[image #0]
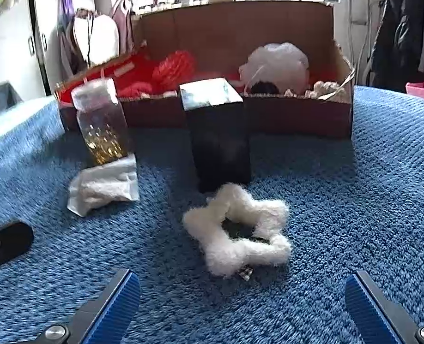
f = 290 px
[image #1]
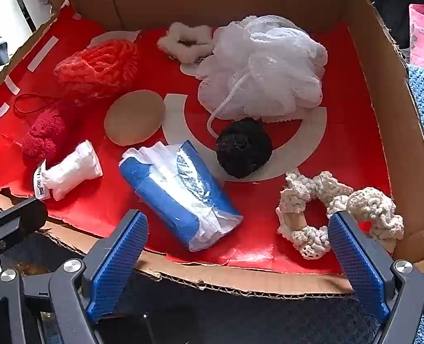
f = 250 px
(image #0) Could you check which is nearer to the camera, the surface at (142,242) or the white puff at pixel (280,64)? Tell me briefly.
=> Pretty sure it's the surface at (142,242).
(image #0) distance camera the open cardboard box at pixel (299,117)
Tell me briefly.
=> About 26.1 centimeters.
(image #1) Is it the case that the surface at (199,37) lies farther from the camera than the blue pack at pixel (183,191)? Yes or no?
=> yes
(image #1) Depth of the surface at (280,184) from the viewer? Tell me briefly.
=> Approximately 16.6 centimeters.
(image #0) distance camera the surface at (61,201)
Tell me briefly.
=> 22.5 centimeters or so.
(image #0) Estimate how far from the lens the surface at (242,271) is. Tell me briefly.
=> Roughly 14.5 centimeters from the viewpoint.
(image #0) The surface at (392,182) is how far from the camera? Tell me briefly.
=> I'd estimate 20.0 centimeters.
